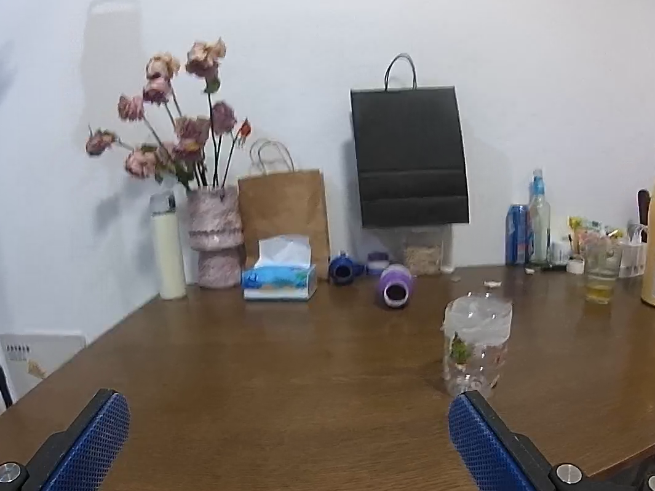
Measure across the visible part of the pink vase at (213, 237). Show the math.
Actual size ≈ 12.5 cm
Edge pixels: (189, 238), (243, 237)
Apparent size = √((243 − 189)² + (238 − 237)²) = 54 px
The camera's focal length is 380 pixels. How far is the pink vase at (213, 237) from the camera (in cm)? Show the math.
Distance = focal length × actual size ÷ apparent size = 380 × 12.5 ÷ 54 = 88.0 cm
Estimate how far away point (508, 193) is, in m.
0.898
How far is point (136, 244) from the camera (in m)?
0.987
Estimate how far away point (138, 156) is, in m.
0.725
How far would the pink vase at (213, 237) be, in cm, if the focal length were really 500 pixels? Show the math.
Distance = focal length × actual size ÷ apparent size = 500 × 12.5 ÷ 54 = 115.7 cm
